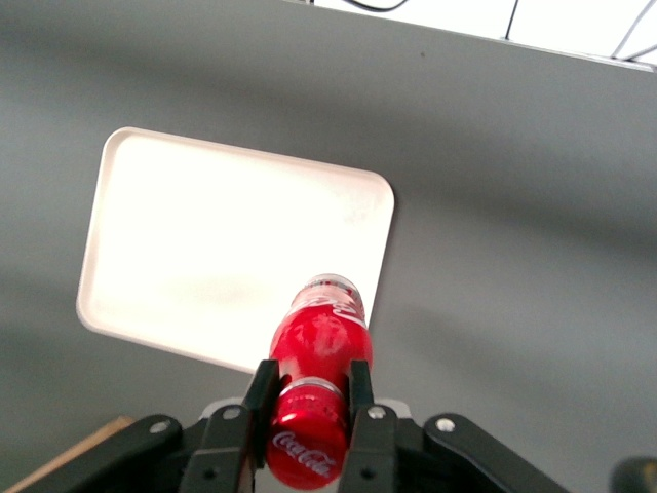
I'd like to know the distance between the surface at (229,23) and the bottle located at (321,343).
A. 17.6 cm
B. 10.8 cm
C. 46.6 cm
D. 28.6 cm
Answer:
C
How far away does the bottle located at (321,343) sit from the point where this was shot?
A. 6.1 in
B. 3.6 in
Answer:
A
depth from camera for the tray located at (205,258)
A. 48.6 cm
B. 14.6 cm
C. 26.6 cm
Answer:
A
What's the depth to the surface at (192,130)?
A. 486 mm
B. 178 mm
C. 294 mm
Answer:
A
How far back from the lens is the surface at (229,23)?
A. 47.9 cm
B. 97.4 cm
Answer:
A
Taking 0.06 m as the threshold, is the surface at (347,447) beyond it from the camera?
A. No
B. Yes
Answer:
B
